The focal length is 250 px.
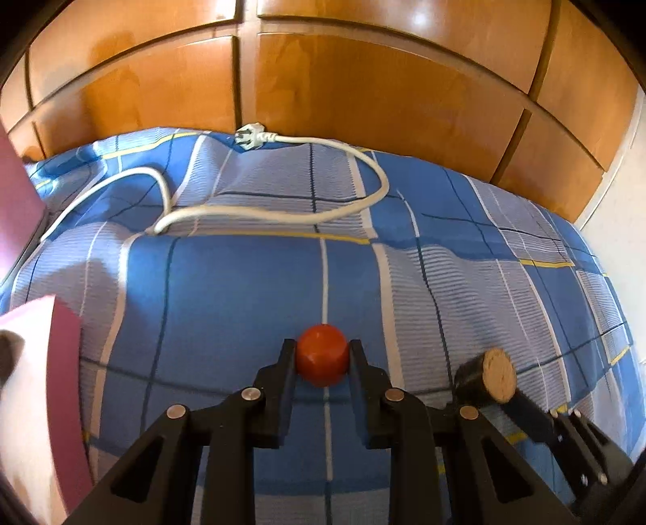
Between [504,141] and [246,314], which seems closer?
[246,314]

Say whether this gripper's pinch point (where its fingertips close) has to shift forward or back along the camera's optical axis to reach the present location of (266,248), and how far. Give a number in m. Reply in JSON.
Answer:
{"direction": "forward", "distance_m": 0.020}

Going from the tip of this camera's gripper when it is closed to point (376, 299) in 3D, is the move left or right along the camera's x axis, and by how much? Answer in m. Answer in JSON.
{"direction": "right", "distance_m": 0.034}

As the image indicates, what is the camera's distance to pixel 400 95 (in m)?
0.219

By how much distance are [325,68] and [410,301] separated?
25.1cm

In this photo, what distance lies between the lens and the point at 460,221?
212 millimetres

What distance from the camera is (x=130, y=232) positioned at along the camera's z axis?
0.137 m

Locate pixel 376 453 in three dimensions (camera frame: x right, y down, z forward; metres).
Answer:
(0.027, 0.086, 0.100)

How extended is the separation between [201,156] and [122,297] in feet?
0.523

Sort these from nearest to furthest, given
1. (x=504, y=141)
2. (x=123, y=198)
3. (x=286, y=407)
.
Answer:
1. (x=286, y=407)
2. (x=123, y=198)
3. (x=504, y=141)

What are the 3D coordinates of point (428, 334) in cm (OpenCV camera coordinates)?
(6.7, 3.3, 14.3)

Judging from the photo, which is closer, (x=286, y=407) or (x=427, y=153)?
(x=286, y=407)

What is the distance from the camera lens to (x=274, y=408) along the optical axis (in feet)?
0.243

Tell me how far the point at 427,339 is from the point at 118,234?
221 mm

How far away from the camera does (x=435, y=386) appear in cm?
12.4

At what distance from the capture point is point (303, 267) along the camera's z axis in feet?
0.489

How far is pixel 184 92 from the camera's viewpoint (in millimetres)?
190

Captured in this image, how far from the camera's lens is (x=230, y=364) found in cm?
11.7

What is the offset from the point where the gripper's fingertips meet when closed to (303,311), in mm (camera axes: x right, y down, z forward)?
(-10, -18, 7)

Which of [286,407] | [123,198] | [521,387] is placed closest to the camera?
[286,407]

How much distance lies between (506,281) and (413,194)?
121mm

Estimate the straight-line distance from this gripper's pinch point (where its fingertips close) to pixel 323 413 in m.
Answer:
0.036

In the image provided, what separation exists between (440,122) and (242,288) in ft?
1.004

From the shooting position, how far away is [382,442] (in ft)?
0.214

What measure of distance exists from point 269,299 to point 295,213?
78mm

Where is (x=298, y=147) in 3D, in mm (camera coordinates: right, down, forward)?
(-22, -133, 221)

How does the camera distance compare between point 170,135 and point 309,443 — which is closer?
point 309,443
